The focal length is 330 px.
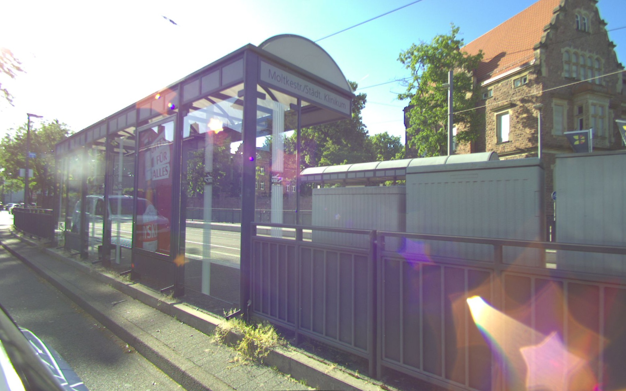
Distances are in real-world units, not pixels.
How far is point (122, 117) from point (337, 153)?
3401cm

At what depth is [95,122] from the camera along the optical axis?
646 cm

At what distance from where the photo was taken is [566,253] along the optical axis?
8.60 m

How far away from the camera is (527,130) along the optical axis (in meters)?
25.7

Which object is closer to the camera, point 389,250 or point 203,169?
point 203,169

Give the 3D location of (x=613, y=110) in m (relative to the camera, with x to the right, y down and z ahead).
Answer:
(25.46, -6.80, 27.14)

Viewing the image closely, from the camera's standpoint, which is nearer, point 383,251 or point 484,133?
point 383,251

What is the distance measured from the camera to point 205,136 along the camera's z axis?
366 cm

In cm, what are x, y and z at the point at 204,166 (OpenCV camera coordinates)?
(-116, -30, 365)

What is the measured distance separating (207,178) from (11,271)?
6.43 meters

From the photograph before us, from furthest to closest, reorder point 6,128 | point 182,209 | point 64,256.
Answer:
point 6,128 → point 64,256 → point 182,209

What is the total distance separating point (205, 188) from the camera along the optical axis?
363cm

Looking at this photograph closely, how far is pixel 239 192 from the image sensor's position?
9.86 ft

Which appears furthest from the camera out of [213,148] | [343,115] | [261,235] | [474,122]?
[474,122]

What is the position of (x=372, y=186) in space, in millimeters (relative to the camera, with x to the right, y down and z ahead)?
(471, -57, 2363)

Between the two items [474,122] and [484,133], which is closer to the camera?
[474,122]

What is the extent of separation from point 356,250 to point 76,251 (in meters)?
7.96

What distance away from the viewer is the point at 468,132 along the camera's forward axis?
2663cm

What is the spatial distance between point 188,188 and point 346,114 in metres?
2.32

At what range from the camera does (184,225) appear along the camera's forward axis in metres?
4.07

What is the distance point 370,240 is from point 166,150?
31.1ft

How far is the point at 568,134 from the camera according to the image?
2071 centimetres

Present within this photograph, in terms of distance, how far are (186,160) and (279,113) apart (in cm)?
146
